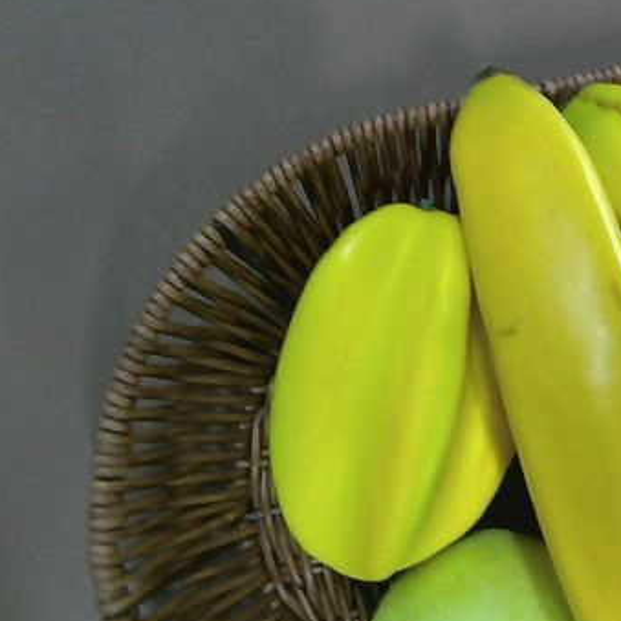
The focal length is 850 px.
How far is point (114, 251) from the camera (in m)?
0.270
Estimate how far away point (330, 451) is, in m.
0.212
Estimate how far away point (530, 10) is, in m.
0.299
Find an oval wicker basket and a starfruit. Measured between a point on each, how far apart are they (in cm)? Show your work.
Oval wicker basket: pixel (207, 590), depth ≈ 25.2 cm
Starfruit: pixel (391, 438), depth ≈ 21.1 cm
Difference across the image ≈ 7.7 cm
Depth difference = 25.2 - 21.1 = 4.1 cm
Straight-line distance = √(difference across the image² + depth difference²) = √(7.7² + 4.1²) = 8.7 cm
